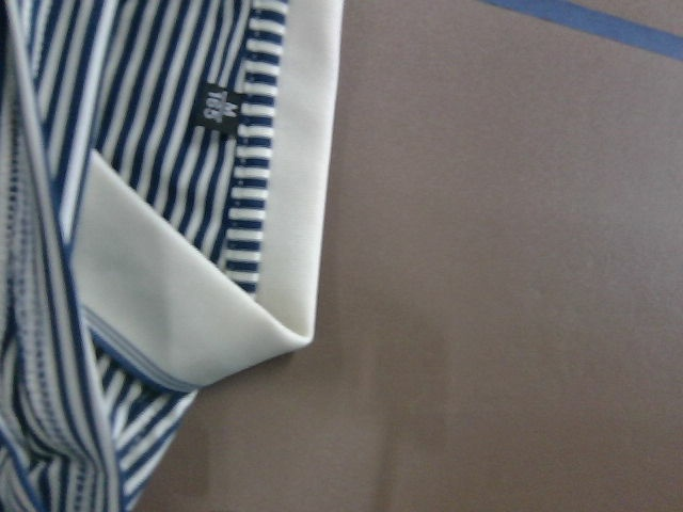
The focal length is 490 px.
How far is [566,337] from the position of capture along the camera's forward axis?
197 mm

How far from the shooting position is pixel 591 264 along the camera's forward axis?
20.0 cm

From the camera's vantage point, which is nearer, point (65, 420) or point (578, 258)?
point (65, 420)

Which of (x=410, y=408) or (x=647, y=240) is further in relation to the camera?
(x=647, y=240)

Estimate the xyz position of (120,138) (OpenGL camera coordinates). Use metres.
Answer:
(-0.069, 0.036, -0.152)

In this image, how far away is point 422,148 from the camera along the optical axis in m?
0.182

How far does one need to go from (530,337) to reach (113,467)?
15.1 cm

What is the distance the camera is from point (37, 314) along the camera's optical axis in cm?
13.9

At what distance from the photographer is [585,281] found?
0.199m

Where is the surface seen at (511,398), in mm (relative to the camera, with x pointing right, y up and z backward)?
(65, -55, -190)

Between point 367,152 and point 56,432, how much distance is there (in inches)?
5.15

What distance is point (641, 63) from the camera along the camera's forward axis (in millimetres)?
208

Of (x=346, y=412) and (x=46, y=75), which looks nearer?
(x=46, y=75)

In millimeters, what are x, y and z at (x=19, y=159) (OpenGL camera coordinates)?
(-91, 27, -139)

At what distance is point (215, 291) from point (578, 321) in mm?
143

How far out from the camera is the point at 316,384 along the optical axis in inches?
6.70

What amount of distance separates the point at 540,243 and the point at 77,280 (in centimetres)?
16.4

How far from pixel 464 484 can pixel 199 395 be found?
0.103 metres

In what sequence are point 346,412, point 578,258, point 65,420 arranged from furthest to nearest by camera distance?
1. point 578,258
2. point 346,412
3. point 65,420

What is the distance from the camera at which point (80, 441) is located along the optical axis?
140 millimetres

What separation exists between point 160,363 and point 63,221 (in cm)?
5.0

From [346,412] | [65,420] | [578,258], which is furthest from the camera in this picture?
[578,258]

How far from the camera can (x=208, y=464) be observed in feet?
0.525
